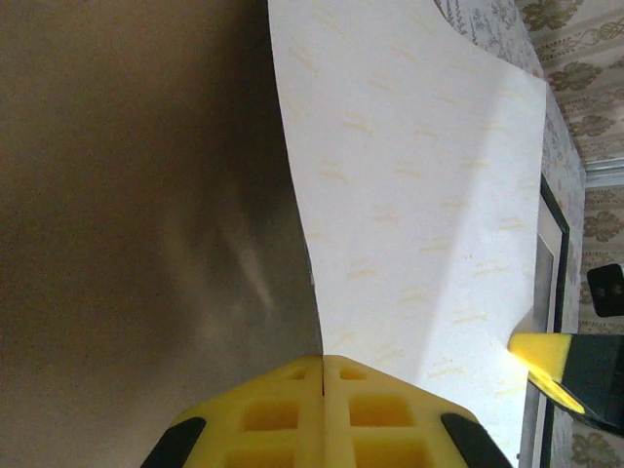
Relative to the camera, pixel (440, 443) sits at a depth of 5.6cm.
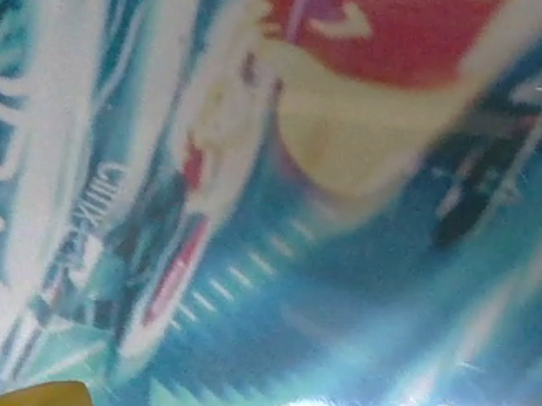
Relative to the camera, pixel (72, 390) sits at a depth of 9.4cm.
